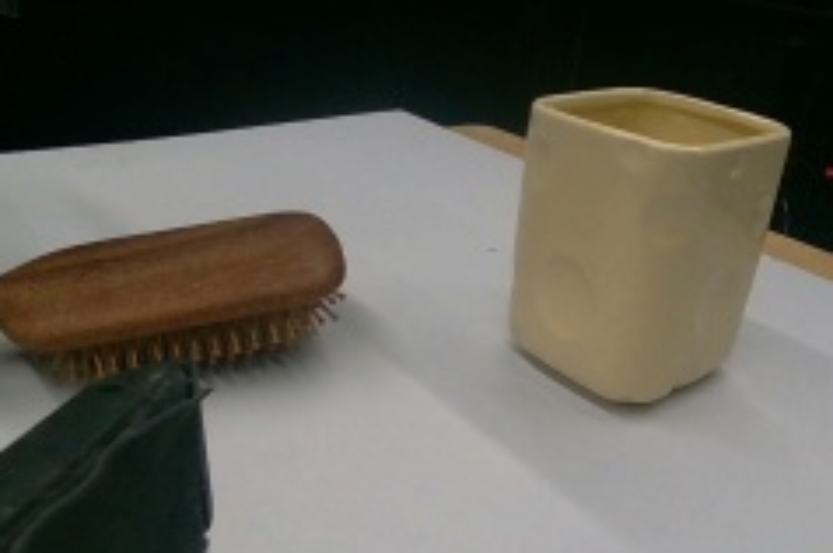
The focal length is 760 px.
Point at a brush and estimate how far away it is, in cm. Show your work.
Pixel: (208, 295)
Edge pixels: (33, 259), (52, 373)
Apparent span = √((52 − 33)² + (373 − 259)²) = 116 px
True span ≈ 4.5 cm
Depth = focal length × true span / apparent span = 760 × 4.5 / 116 = 29.5 cm
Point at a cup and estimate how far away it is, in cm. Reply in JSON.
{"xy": [656, 162], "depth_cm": 25.6}
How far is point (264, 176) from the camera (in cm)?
52.3
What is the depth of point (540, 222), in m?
0.302
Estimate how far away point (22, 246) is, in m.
0.398
